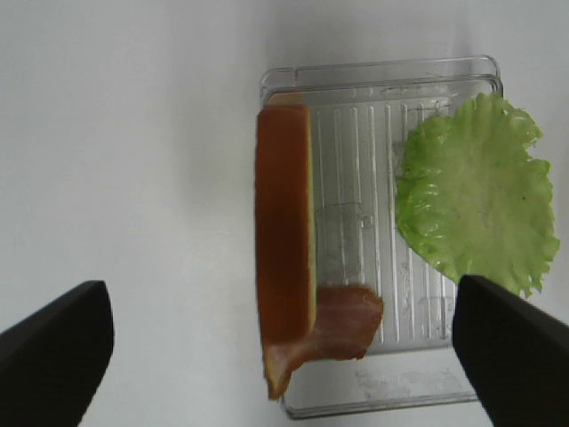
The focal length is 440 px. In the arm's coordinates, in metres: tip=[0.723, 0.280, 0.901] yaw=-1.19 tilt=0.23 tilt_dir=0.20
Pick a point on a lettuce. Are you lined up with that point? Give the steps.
Lettuce: pixel (475, 213)
Spot straight below the gripper: (277, 278)
Error right in the image ≈ 0.124 m
Error up in the image ≈ 0.002 m
Image right, in the arm's axes = (cos(yaw), sin(yaw)) = (cos(-1.19), sin(-1.19)) = (0.372, -0.928)
Image up, in the arm's axes = (-sin(yaw), cos(yaw)) = (0.928, 0.372)
Move = error right * image right + error up * image up = 0.124 * (0.372, -0.928) + 0.002 * (0.928, 0.372) = (0.048, -0.114) m
New position = tip + move = (0.723, 0.280) + (0.048, -0.114) = (0.771, 0.166) m
Length of the move = sqrt(0.048^2 + (-0.114)^2) = 0.124 m
Lined up (within 0.02 m)? 0.124 >= 0.02, so no
